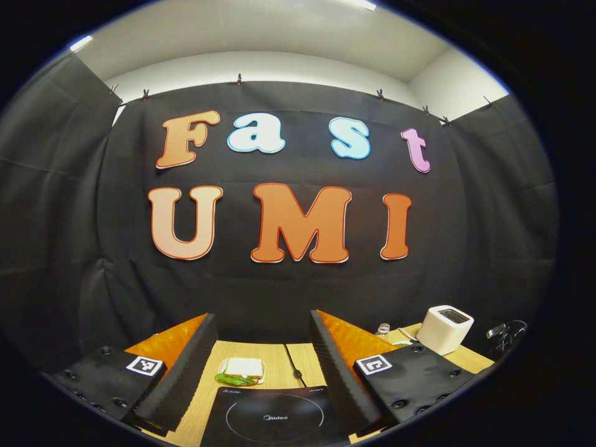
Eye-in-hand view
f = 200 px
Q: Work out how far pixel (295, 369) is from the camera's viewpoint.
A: 44.7 centimetres
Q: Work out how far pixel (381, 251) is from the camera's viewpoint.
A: 71.1 centimetres
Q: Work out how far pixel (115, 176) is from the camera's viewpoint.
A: 55.8 centimetres
